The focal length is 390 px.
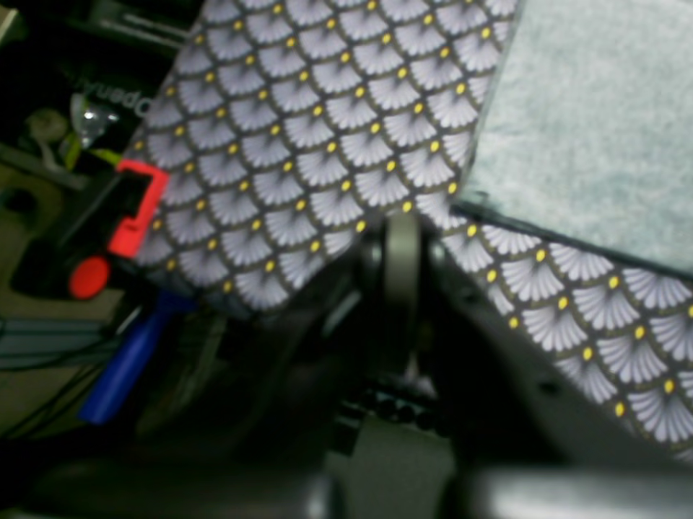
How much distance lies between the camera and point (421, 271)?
0.102 m

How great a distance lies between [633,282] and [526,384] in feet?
0.573

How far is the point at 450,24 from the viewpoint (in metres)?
0.242

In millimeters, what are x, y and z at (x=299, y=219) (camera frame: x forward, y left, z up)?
(236, 27, 24)

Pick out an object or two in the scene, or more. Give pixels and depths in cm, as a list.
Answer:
- T-shirt (644,123): 20.1 cm
- blue handle (123,360): 29.1 cm

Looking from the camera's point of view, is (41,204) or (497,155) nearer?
(497,155)

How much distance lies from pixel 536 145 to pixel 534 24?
8.0 cm

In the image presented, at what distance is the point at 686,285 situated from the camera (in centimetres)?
18.2

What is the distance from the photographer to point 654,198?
0.192 meters

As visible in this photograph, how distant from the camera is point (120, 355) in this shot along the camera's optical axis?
0.958ft

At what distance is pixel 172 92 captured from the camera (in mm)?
271

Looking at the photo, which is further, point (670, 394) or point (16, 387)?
point (16, 387)

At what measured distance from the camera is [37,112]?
2.842 ft

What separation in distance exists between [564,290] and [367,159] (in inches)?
5.27

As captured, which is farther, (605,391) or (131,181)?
(131,181)

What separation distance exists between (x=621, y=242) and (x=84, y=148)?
0.910 m

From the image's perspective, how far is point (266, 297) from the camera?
230 millimetres

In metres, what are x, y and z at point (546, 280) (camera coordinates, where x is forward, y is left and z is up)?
(0.199, -0.107, -0.011)
